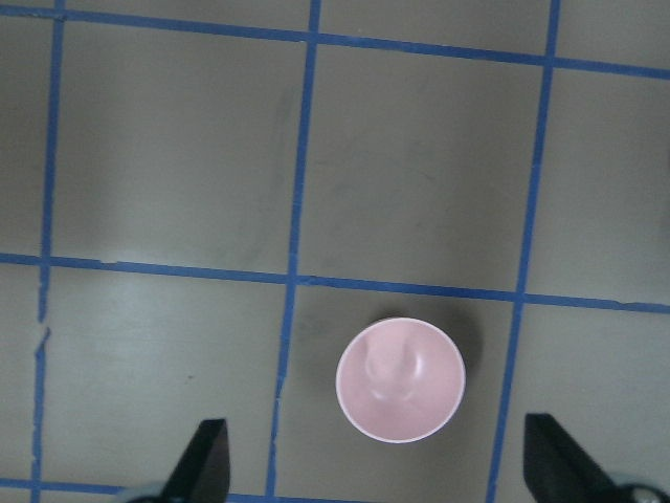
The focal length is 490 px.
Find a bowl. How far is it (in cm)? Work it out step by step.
Location: (401, 369)
Edges: (336, 380), (465, 380)
Span in the image = 465 - 336 = 129 px
Real span ≈ 12.0 cm
Distance from the camera = focal length × real span / span in the image = 490 × 12.0 / 129 = 45.6 cm
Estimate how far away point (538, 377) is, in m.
0.512
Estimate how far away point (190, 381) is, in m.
0.498
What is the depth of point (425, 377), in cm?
49.5
